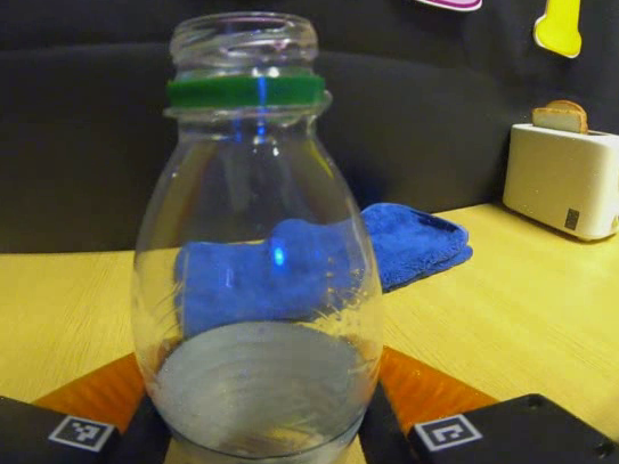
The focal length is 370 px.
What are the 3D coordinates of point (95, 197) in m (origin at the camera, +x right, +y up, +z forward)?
(-0.244, 0.037, 0.364)

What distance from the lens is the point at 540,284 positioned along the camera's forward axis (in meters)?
0.385

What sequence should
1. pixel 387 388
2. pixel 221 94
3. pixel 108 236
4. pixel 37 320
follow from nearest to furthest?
pixel 221 94, pixel 387 388, pixel 37 320, pixel 108 236

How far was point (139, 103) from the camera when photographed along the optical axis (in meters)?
0.315

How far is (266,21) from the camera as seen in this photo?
6.5cm

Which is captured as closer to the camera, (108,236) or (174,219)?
(174,219)

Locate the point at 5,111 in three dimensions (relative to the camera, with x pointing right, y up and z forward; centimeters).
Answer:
(-31.2, 12.9, 25.8)

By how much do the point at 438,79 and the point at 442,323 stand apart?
1.130ft

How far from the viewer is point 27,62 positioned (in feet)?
0.784

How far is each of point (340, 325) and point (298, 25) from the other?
0.255 ft

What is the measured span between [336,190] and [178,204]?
1.38 inches

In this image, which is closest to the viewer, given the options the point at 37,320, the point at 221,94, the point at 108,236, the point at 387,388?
the point at 221,94

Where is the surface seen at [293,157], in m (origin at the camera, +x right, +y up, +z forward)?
(-0.003, 0.018, 0.075)

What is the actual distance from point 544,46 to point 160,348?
0.692m

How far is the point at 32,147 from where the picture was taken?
0.976 feet

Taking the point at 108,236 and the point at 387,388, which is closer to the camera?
the point at 387,388

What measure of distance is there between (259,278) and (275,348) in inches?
0.77

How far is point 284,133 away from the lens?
74mm

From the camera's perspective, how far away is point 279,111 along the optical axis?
70mm

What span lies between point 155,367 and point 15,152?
372mm

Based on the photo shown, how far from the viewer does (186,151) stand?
0.242 ft

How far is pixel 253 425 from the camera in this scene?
8.3 centimetres

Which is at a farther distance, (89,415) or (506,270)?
(506,270)
